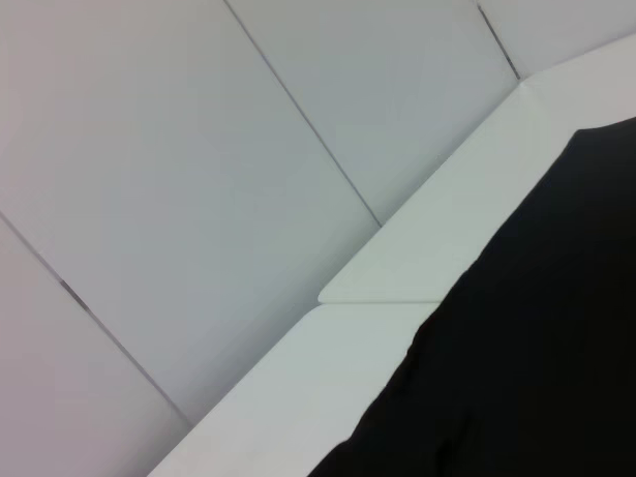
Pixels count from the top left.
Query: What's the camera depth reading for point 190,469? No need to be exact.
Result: ~661 mm
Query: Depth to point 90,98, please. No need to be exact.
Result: ~755 mm
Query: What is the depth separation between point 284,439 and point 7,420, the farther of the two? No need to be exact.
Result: ~110 mm
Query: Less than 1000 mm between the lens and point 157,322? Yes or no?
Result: Yes
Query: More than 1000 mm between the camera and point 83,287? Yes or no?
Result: No
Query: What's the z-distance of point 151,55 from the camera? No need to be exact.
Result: ~792 mm
